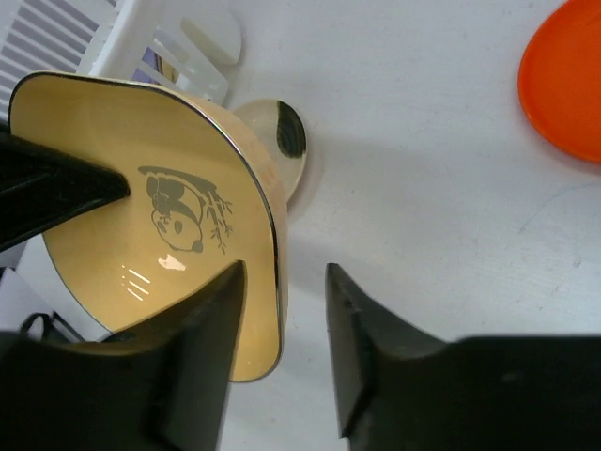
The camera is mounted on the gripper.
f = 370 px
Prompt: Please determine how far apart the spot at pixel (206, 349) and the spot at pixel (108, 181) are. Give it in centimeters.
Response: 14.3 cm.

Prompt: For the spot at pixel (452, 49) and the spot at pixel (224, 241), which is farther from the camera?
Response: The spot at pixel (452, 49).

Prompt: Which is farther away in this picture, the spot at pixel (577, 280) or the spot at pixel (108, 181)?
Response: The spot at pixel (577, 280).

